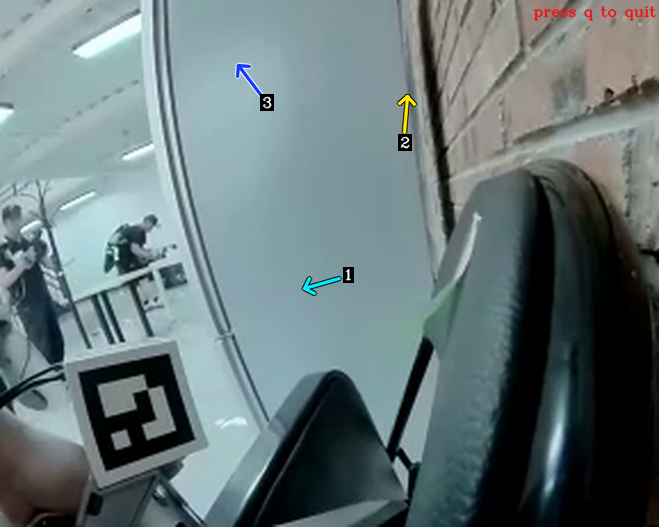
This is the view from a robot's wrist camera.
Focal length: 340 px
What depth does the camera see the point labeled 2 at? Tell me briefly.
Approximately 67.9cm.

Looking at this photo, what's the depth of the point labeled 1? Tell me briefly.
About 79.4cm from the camera.

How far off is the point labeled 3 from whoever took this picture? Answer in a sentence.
It's roughly 73.3cm from the lens.

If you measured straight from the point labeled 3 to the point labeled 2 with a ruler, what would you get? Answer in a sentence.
They're about 35.2cm apart.

